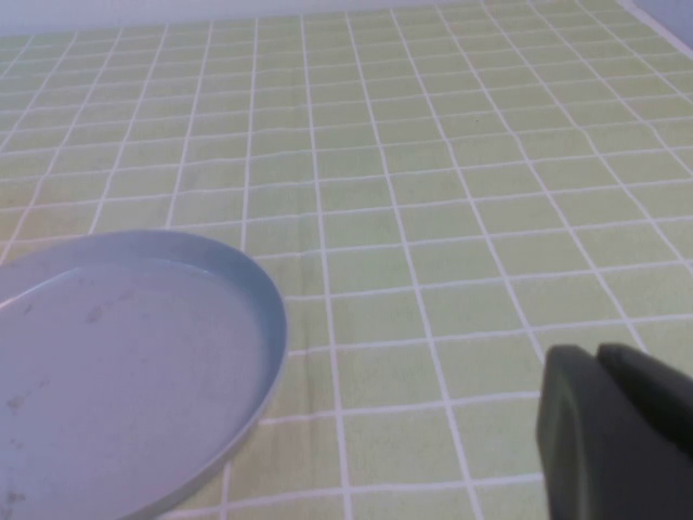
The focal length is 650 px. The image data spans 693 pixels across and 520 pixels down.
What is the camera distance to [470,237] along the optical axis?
1.318 ft

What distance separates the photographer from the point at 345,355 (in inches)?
13.02

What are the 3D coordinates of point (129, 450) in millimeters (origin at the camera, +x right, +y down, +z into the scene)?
(-95, 78, 292)

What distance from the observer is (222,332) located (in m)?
0.345

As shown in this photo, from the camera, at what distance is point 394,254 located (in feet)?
1.291

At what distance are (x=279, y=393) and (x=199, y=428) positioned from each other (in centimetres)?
4.0

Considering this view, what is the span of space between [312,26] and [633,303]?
19.42 inches

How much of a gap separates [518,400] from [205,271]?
0.619 ft

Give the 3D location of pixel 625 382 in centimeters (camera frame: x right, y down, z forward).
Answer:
(4.2, 1.6, 10.0)

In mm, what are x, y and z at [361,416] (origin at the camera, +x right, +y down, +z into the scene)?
(8, 65, 301)

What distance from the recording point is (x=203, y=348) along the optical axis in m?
0.337

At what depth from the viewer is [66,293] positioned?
37.7 cm

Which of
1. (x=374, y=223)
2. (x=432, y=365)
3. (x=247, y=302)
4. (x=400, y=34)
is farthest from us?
(x=400, y=34)

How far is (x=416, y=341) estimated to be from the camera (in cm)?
33.5

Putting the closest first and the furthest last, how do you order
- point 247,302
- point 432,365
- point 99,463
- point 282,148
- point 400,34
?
point 99,463 < point 432,365 < point 247,302 < point 282,148 < point 400,34

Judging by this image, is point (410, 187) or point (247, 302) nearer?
point (247, 302)

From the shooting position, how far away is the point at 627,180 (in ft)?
1.447

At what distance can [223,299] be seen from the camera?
365mm

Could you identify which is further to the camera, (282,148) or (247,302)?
(282,148)

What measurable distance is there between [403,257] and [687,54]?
1.283ft

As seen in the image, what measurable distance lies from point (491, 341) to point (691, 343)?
9.6cm

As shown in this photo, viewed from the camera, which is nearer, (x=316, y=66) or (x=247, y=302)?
(x=247, y=302)

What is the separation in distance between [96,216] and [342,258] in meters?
0.175
